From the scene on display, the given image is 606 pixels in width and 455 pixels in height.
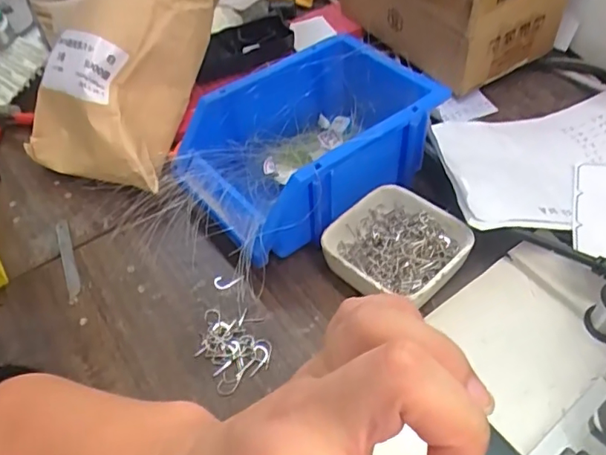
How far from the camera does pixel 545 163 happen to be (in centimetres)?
42.5

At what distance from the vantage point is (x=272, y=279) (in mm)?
384

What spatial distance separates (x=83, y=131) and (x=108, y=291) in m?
0.136

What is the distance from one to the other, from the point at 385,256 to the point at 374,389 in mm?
211

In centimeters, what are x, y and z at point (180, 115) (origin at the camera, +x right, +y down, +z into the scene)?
(-11.0, -10.1, 48.3)

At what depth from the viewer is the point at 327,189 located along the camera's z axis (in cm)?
35.4

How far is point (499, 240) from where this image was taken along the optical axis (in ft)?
1.201

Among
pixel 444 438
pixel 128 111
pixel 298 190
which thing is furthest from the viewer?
pixel 128 111

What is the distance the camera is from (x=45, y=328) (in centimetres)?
37.0

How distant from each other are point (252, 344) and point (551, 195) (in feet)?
0.783

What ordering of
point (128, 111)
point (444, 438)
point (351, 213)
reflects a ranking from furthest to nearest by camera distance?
point (128, 111)
point (351, 213)
point (444, 438)

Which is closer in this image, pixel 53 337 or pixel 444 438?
pixel 444 438

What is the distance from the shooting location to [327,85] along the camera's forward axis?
454mm

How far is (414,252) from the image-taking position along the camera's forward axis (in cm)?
35.8

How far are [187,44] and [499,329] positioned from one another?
34.0cm

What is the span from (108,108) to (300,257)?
0.187m

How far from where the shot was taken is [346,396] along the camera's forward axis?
163 mm

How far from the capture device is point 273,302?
0.371m

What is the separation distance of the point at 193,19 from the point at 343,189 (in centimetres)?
19.7

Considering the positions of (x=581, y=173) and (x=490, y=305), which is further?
(x=581, y=173)

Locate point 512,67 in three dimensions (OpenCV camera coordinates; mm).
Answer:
(194, -148, 497)

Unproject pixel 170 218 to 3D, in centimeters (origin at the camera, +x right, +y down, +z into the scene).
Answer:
(-9.4, -0.6, 38.0)
